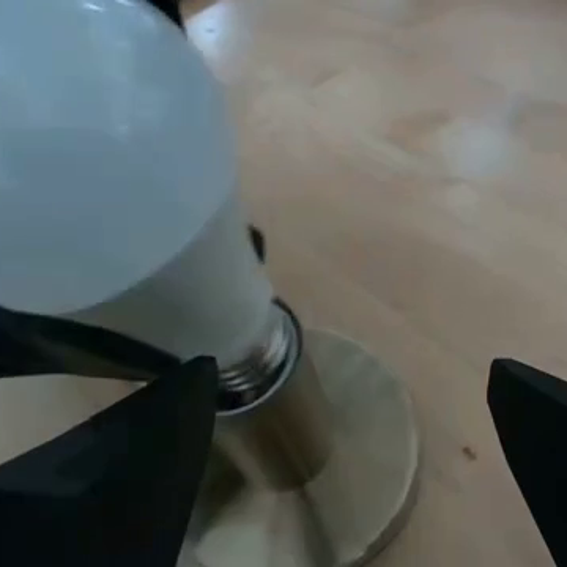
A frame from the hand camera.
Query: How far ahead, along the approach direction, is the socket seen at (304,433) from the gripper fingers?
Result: 1.3 inches.
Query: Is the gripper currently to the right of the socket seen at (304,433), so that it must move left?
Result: Yes.
